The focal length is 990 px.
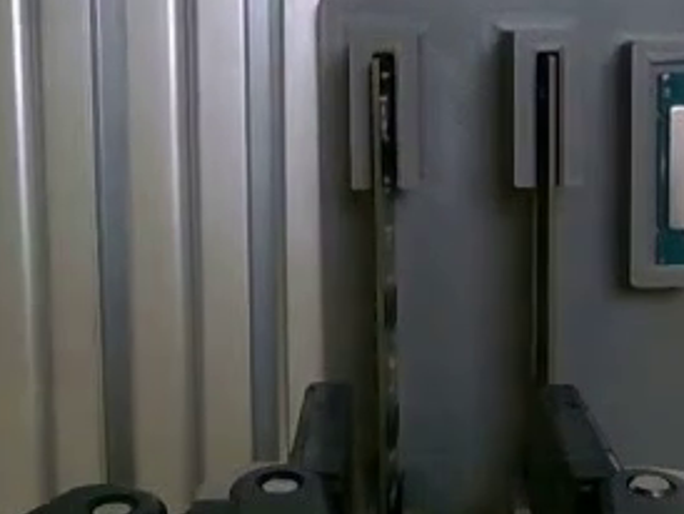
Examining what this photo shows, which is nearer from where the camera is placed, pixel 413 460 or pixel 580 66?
pixel 580 66

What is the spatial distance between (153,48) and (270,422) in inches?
3.98

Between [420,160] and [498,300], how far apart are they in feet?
0.138

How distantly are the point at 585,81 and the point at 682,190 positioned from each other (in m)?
0.035

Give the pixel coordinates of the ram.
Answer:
(385, 293)

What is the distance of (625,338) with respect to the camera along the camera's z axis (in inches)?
9.60

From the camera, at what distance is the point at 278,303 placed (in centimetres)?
25.7

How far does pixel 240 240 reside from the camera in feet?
0.832

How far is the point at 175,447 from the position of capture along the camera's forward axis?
0.264m

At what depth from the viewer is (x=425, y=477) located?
0.830 feet

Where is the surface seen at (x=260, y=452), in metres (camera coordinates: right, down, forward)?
(-0.021, 0.050, 0.263)

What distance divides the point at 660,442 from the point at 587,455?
0.437ft

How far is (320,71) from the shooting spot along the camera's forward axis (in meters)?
0.241

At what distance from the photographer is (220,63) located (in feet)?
0.807

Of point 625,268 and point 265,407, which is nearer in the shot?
point 625,268

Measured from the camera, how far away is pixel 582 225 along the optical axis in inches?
9.42

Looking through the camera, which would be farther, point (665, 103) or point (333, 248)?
point (333, 248)

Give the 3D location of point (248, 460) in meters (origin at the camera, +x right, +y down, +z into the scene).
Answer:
(-0.024, 0.053, 0.263)
